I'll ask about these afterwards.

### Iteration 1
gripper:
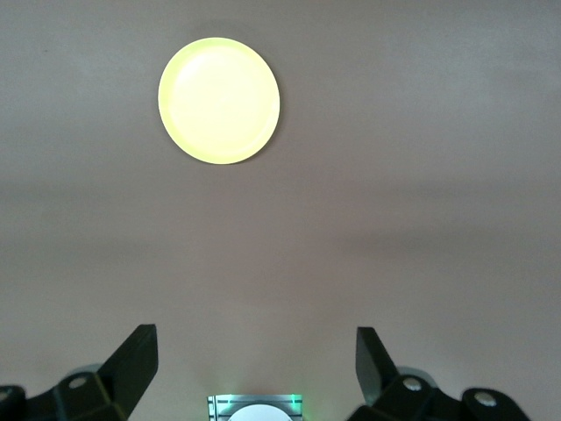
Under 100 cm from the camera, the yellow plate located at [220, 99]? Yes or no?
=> yes

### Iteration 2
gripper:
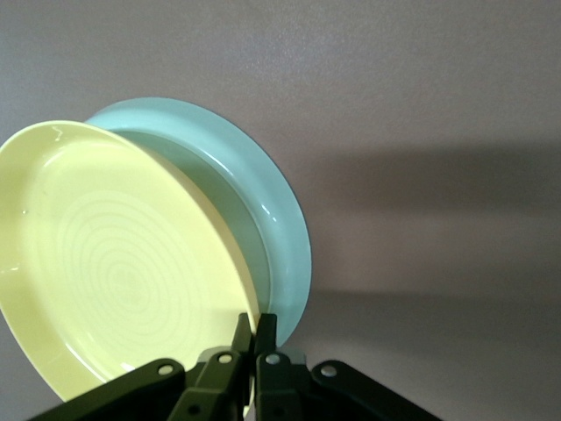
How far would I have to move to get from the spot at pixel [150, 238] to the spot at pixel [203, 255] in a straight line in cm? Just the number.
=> 3.3
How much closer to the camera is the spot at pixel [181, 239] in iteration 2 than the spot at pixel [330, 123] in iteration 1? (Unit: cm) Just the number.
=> 36.8
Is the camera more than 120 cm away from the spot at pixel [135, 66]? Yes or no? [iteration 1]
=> no
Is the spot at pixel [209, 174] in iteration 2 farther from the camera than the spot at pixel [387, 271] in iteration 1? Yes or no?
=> no
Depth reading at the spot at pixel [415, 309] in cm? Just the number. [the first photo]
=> 64.0
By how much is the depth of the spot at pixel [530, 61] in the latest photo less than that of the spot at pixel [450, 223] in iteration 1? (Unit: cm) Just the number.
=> 45.9
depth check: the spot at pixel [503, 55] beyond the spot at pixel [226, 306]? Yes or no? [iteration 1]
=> no
